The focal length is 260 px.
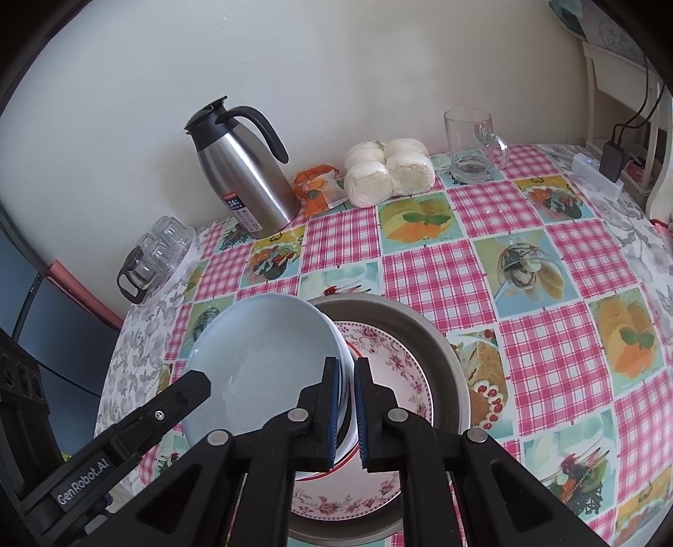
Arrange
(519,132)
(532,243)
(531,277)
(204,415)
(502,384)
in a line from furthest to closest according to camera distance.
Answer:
(519,132) > (532,243) > (531,277) > (502,384) > (204,415)

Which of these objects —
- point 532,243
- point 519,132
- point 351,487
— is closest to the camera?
point 351,487

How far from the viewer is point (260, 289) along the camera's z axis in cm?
40.3

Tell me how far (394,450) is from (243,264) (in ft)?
1.486

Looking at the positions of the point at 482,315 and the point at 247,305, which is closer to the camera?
the point at 247,305

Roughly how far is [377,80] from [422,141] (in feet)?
0.546

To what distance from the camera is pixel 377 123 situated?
0.440 m

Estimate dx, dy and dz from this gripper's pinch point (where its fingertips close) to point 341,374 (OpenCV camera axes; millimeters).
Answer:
(-1, -2, -17)

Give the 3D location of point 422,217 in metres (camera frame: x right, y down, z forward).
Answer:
(0.121, -0.118, 0.359)

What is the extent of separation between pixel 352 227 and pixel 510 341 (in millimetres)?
281

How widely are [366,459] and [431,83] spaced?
1.873 ft

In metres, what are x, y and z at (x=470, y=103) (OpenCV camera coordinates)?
(0.266, -0.396, 0.370)

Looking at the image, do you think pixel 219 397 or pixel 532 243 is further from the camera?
pixel 532 243

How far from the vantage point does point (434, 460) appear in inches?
2.17

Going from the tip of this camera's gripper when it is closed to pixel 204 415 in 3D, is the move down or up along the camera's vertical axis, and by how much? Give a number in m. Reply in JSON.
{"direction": "down", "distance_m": 0.042}

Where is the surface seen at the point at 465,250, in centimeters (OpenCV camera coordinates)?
(16.1, -5.9, 30.3)

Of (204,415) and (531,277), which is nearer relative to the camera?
(204,415)

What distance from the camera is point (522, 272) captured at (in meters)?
0.255

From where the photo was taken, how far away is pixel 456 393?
169 millimetres

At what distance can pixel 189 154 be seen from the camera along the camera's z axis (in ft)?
1.573

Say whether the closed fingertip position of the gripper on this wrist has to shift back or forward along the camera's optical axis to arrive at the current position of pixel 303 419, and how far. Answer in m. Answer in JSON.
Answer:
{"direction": "back", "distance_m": 0.054}

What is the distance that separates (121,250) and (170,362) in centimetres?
71.9

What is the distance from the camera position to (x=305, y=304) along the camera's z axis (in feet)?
0.470

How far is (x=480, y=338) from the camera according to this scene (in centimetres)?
24.0

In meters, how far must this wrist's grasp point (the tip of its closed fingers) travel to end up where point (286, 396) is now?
0.046

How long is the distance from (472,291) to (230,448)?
28.3 cm

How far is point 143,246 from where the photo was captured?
1.801 ft
